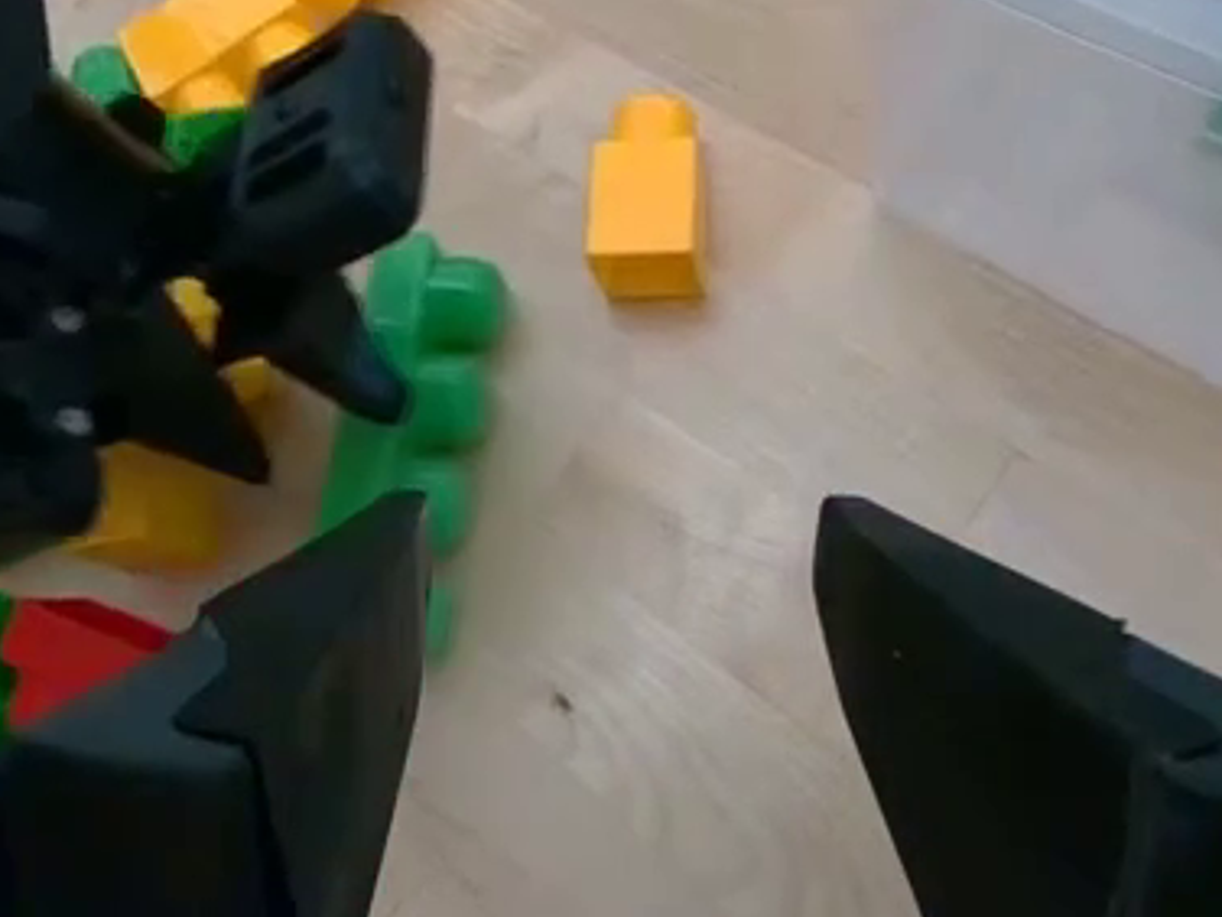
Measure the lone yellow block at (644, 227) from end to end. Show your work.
Actual size: about 6.2 cm
Opposite edges: (641, 96), (646, 300)
Size in the image = sqrt((646 - 641)^2 + (300 - 96)^2) = 204 px
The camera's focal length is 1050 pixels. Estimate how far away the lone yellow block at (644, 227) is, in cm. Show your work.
Distance = focal length * actual size / size in the image = 1050 * 6.2 / 204 = 31.9 cm
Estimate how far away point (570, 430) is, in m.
0.316
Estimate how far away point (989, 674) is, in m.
0.073
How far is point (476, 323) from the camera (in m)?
0.322
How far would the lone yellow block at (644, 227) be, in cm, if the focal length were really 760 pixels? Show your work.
Distance = focal length * actual size / size in the image = 760 * 6.2 / 204 = 23.1 cm
